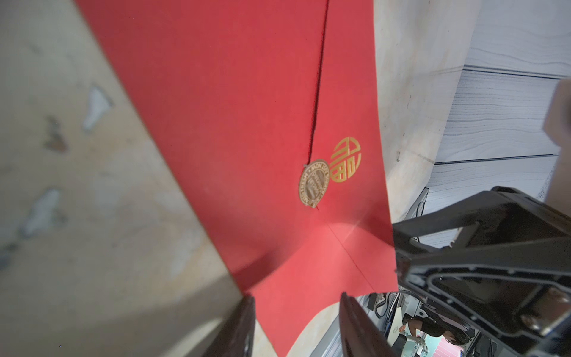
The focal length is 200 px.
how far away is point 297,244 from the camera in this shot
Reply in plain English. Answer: Its depth is about 0.109 m.
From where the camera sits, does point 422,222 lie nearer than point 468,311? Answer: No.
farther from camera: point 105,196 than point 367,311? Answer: No.
